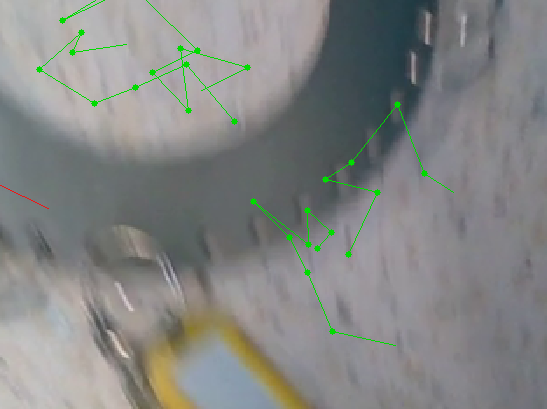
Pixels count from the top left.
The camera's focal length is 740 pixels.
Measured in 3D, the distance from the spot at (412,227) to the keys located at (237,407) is 59 millimeters.
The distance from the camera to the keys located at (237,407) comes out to 163 millimeters.
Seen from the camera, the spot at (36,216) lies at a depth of 162 millimeters.
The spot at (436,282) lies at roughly 175 millimeters from the camera.
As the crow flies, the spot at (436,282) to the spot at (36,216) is 92 millimeters.
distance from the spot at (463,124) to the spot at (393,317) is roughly 52 millimeters
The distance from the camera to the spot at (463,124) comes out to 182 millimeters.
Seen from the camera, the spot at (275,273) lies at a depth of 169 millimeters.
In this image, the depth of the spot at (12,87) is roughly 165 millimeters.
